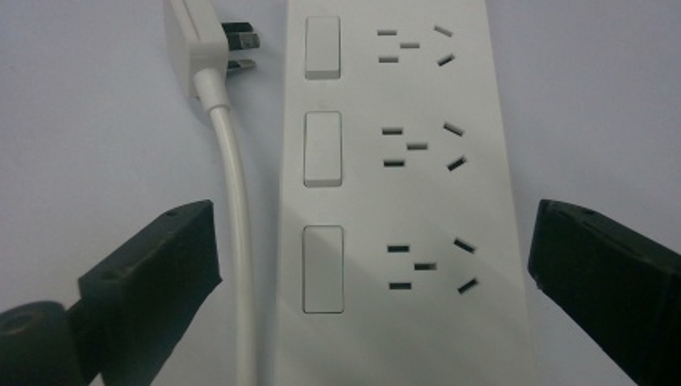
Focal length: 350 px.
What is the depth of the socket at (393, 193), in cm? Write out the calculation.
Real span ≈ 8.4 cm
Edge pixels: (281, 193), (511, 193)
Span in the image = 511 - 281 = 230 px
Distance from the camera = focal length * real span / span in the image = 350 * 8.4 / 230 = 12.8 cm
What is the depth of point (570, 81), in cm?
16.4
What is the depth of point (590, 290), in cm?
7.5
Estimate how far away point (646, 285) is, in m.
0.06
